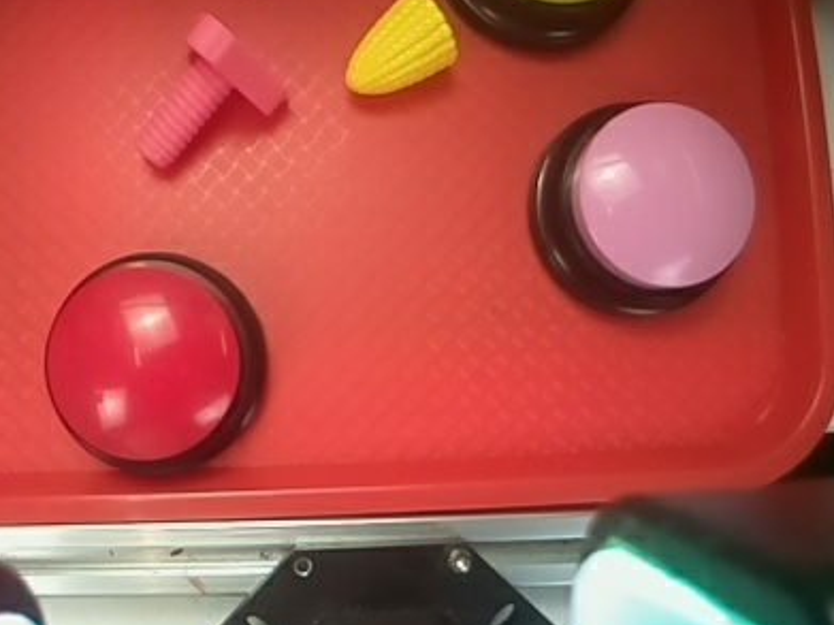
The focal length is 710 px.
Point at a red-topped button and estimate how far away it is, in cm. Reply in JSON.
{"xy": [150, 363], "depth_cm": 25.1}
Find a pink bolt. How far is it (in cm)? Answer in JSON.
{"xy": [207, 88], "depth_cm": 26.7}
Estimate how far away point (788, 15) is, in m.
0.292
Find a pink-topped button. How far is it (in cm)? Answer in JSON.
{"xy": [651, 201], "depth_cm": 26.1}
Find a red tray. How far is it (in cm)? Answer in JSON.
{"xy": [378, 350], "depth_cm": 28.9}
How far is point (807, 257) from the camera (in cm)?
29.0
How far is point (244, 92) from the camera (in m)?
0.265
